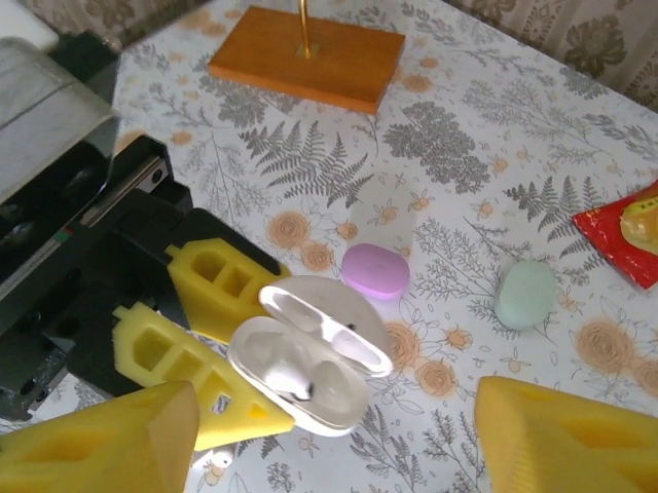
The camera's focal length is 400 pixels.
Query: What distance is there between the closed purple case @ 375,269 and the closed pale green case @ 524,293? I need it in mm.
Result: 123 millimetres
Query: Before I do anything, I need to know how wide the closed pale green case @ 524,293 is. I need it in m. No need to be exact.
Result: 0.05 metres
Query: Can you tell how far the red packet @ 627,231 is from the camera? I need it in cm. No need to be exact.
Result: 36 centimetres
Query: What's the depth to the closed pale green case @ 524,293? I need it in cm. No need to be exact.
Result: 33 centimetres
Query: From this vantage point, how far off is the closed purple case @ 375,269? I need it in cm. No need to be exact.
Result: 34 centimetres
